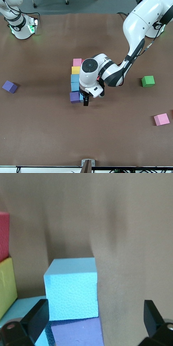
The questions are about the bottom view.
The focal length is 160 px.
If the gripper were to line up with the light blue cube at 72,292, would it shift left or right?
Left
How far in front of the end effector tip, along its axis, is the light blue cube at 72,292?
1.3 cm
